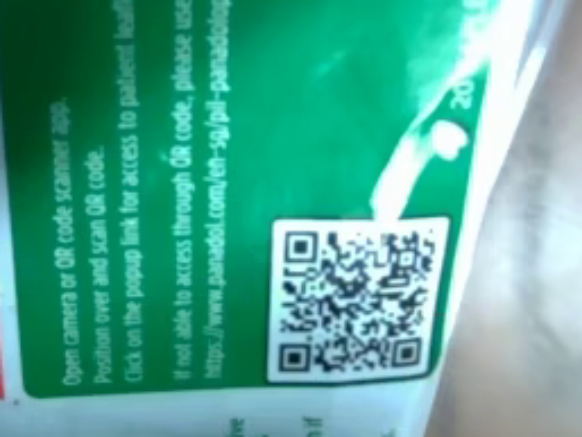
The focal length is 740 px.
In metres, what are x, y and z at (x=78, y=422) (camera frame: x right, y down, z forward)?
(-0.019, 0.018, 0.061)

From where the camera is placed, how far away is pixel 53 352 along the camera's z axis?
5.9cm

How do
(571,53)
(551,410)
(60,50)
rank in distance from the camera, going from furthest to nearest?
(551,410) → (571,53) → (60,50)

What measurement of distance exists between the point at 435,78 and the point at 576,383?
21.9cm

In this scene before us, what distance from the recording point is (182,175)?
56mm

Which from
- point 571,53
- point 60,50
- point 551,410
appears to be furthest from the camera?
point 551,410

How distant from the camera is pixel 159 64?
0.053 metres

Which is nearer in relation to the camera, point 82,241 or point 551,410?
point 82,241

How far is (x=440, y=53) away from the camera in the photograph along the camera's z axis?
0.057 m

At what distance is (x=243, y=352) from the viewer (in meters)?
0.062

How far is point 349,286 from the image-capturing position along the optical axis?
0.062 m

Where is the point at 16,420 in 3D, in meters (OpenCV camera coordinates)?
(-0.024, 0.018, 0.060)

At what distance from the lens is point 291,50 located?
0.180 feet

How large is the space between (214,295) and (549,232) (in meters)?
0.198

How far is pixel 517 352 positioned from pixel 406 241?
0.200m

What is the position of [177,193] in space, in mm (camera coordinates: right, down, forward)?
(-9, -2, 57)

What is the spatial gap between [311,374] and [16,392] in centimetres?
2.6

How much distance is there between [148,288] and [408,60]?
0.026 m

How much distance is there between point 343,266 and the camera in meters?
0.061

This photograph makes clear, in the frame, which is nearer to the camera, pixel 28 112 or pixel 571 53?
pixel 28 112

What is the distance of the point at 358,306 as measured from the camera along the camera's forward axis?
0.063 metres

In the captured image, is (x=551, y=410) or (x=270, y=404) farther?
(x=551, y=410)
